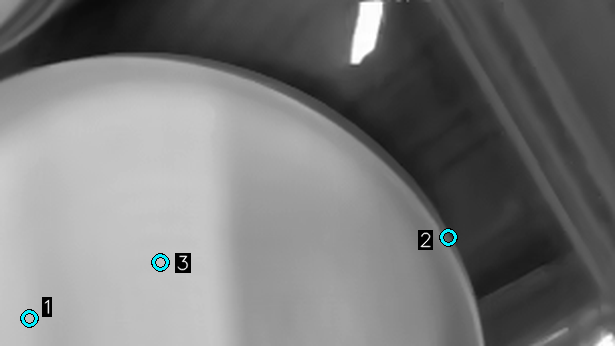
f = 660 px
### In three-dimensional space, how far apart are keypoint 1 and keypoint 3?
0.048 metres

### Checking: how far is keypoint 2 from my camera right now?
0.186 metres

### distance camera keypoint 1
0.215 metres

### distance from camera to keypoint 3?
0.205 metres

